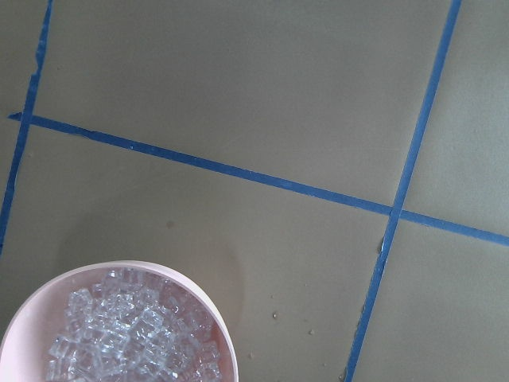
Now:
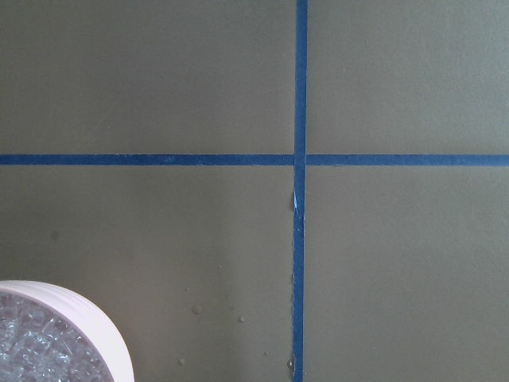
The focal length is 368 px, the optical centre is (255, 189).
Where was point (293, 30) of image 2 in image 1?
[420, 105]
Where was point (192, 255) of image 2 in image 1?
[285, 269]
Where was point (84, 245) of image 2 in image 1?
[194, 239]
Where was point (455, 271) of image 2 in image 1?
[492, 332]
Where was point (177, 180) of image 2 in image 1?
[289, 203]
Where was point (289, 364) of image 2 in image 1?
[340, 377]
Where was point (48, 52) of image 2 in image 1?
[206, 65]
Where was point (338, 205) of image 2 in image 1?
[416, 257]
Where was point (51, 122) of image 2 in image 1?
[193, 126]
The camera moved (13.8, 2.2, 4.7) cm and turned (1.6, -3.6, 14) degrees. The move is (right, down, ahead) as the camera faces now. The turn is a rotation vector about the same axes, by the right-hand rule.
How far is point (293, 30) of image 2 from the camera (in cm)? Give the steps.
Match in image 1: (420, 105)
Lens distortion: small
With the camera's turn undone = (420, 105) rotated by (-1.6, 3.6, -14) degrees = (422, 72)
Disparity in x = 422 - 293 = 129 px
Pixels from centre = 422 - 255 = 167 px
Depth = (focal length × move right - pixels from centre × move ahead) / disparity = (368 × 13.8 - 167 × 4.7) / 129 = (5078.4 - 784.9) / 129 = 4293.5 / 129 = 33.3 cm
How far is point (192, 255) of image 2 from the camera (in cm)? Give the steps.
Match in image 1: (285, 269)
Lens distortion: small
With the camera's turn undone = (285, 269) rotated by (-1.6, 3.6, -14) degrees = (329, 268)
Disparity in x = 329 - 192 = 137 px
Pixels from centre = 329 - 255 = 74 px
Depth = (focal length × move right - pixels from centre × move ahead) / disparity = (368 × 13.8 - 74 × 4.7) / 137 = (5078.4 - 347.8) / 137 = 4730.6 / 137 = 34.5 cm
